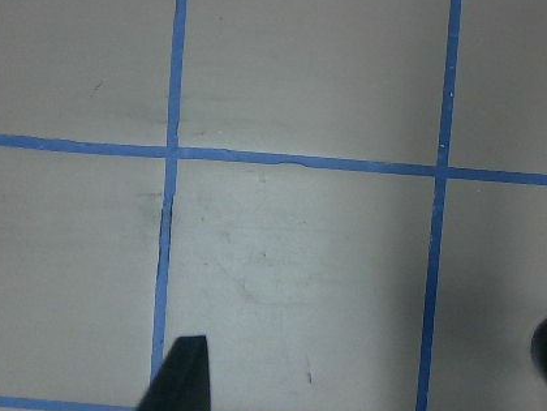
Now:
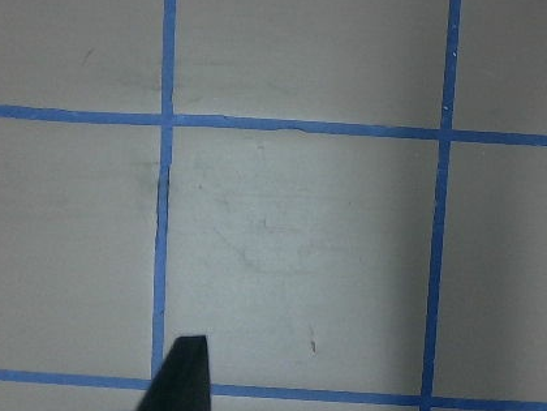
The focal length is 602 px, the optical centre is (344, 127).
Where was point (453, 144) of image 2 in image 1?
[449, 181]
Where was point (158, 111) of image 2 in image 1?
[163, 144]
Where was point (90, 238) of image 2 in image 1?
[93, 266]
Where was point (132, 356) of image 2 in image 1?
[131, 385]
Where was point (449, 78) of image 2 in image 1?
[446, 118]
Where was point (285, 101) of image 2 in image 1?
[287, 136]
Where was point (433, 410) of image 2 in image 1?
out of view
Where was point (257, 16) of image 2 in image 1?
[262, 54]
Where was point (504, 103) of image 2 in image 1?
[499, 142]
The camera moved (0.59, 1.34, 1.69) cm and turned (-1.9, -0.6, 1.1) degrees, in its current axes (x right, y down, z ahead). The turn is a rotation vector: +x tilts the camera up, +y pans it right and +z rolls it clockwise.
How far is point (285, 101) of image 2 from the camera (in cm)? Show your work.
Match in image 1: (287, 136)
Lens distortion: small
With the camera's turn undone = (287, 136) rotated by (1.9, 0.6, -1.1) degrees = (293, 117)
Parallax in y = 117 - 101 = 16 px
Pixels from centre = 117 - 127 = -10 px
Depth = (focal length * move down - pixels from centre * move ahead) / parallax = (602 * 1.34 - (-10) * 1.69) / 16 = (806.68 - (-16.9)) / 16 = 823.58 / 16 = 51.5 cm
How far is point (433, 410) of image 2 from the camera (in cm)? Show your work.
Match in image 1: out of view, so can't triangulate
Depth ≈ 53.7 cm
